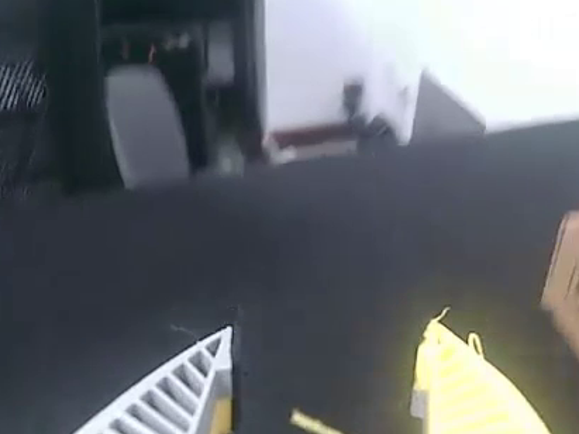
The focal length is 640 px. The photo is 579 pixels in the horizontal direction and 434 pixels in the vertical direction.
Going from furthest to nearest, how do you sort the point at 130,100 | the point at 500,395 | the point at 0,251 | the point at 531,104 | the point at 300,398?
the point at 531,104, the point at 130,100, the point at 0,251, the point at 300,398, the point at 500,395

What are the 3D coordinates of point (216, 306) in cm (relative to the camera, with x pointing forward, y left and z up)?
(33.5, 3.8, -4.7)

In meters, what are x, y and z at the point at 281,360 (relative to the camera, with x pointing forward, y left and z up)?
(0.299, 0.004, -0.068)

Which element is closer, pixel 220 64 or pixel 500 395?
pixel 500 395

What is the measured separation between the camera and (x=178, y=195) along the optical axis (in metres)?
0.436

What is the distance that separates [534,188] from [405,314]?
6.50 inches

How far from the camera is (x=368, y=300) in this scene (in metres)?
0.335

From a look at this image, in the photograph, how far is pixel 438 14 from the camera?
121.5cm

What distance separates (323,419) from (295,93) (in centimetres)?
138.6

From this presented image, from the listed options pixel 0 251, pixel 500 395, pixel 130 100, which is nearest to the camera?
pixel 500 395

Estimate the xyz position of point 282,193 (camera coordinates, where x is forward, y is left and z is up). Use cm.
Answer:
(43.4, 0.5, 1.6)

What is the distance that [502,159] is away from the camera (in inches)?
18.25

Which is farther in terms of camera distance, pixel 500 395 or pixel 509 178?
pixel 509 178

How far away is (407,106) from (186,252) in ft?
3.627

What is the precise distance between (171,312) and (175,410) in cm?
23.3

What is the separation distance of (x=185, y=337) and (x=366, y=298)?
0.316 ft

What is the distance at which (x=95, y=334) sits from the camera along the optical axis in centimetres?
31.9

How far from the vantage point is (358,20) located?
148.9 centimetres

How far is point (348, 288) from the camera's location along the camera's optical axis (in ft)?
1.130

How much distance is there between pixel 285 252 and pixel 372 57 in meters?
1.228

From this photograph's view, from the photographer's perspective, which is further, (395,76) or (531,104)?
(395,76)

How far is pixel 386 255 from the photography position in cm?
36.9

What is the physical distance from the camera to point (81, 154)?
57.6 centimetres
